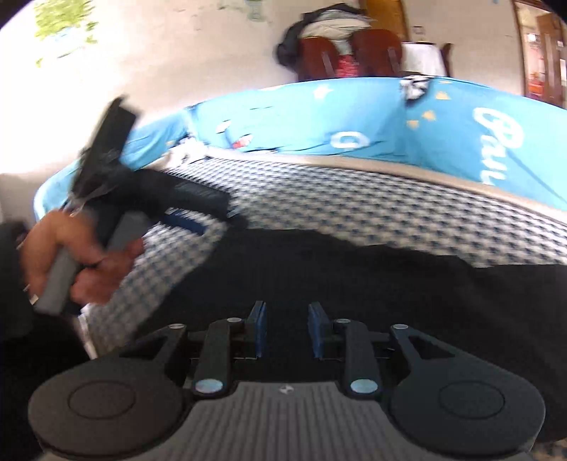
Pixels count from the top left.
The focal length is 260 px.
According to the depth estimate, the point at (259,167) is 22.5 inches from the camera.
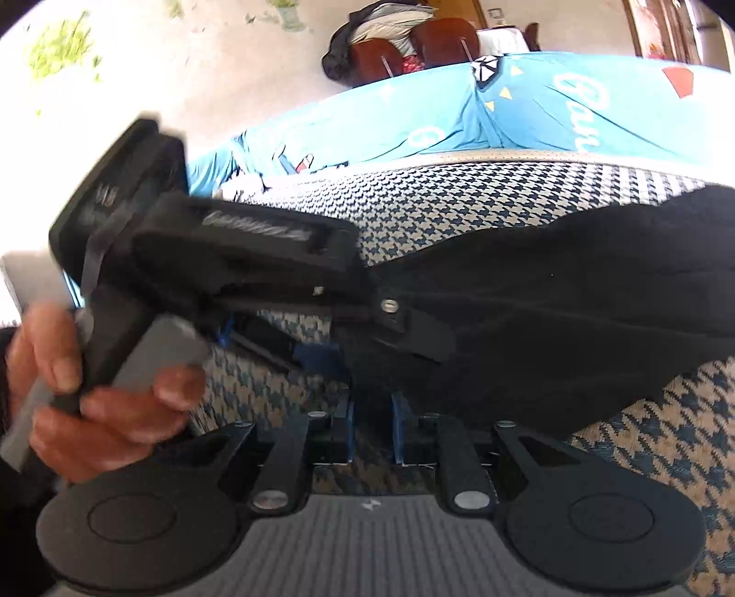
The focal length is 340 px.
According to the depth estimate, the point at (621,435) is 5.5 inches from the camera.
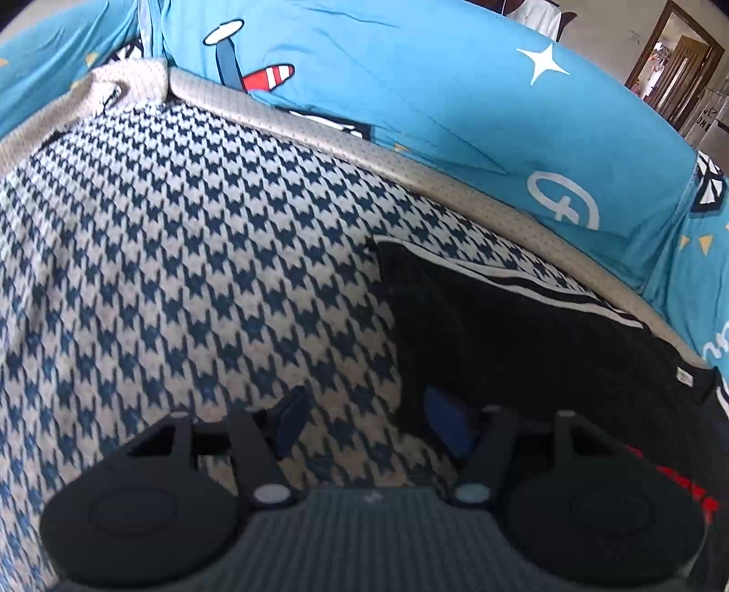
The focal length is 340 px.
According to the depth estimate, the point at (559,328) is 8.8 inches from the camera.
